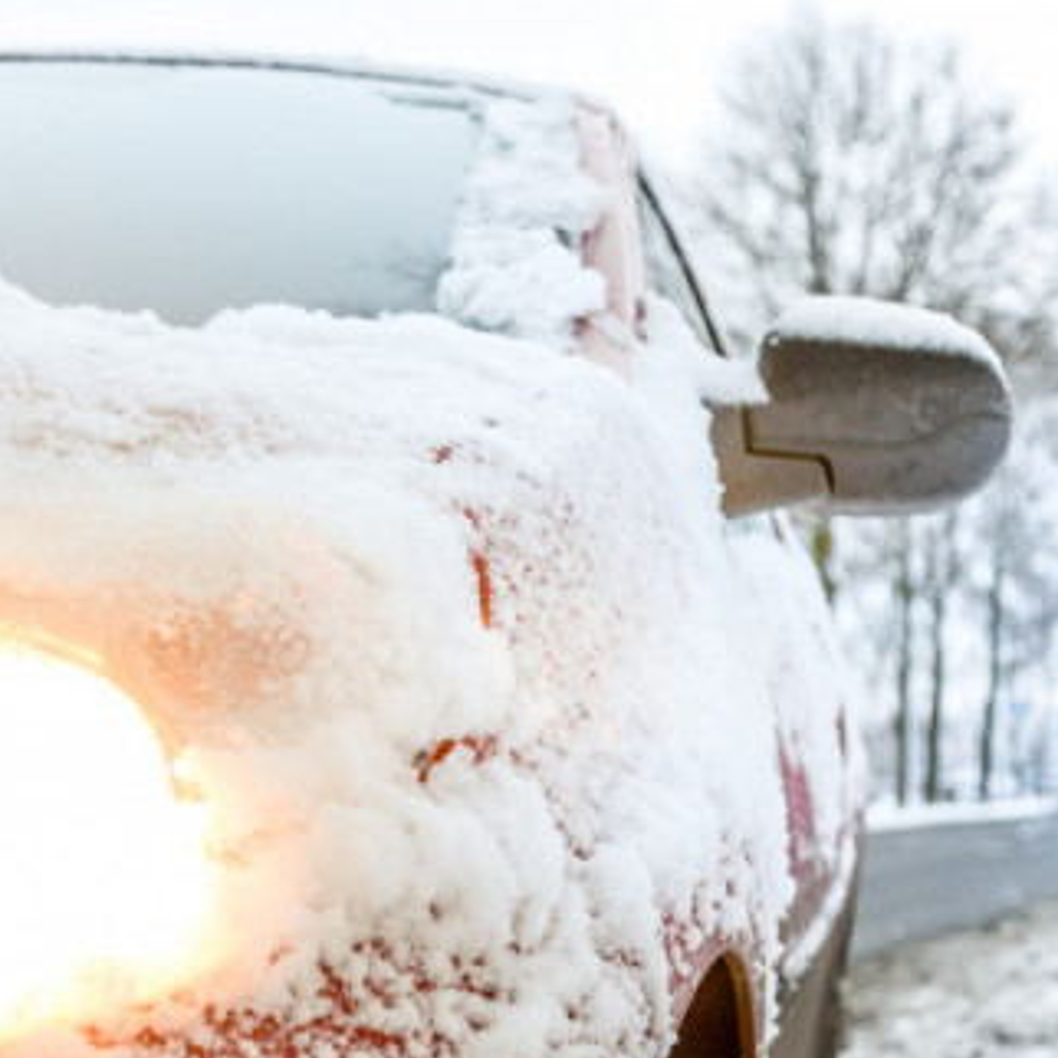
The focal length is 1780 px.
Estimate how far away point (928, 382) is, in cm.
130.9
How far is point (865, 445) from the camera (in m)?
1.316
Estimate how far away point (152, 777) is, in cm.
97.9
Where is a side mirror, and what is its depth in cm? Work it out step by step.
Location: (865, 412)
Endpoints: (714, 441), (1007, 389)
Size in pixels = sqrt((1007 - 714)^2 + (441 - 389)^2) = 298 px
Real size: about 22.0 cm
Distance from the camera = focal length * real size / size in pixels = 1780 * 22.0 / 298 = 131.4 cm
